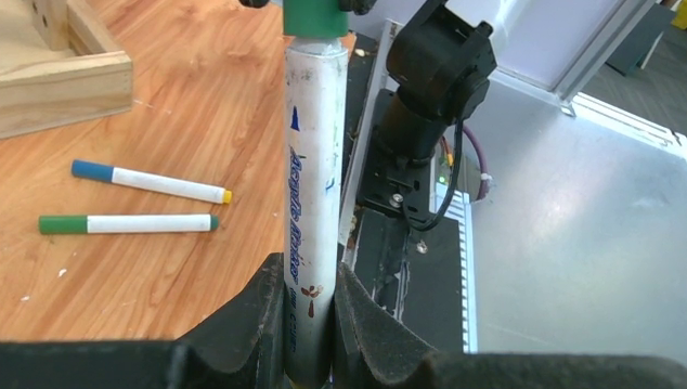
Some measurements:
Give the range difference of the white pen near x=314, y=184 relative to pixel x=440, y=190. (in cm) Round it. -39 centimeters
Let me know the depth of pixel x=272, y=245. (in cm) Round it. 37 centimeters
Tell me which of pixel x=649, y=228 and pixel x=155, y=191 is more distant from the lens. Pixel x=649, y=228
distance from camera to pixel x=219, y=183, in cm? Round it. 39 centimeters
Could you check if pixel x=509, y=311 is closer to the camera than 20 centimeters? No
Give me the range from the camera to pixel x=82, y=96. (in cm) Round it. 37 centimeters
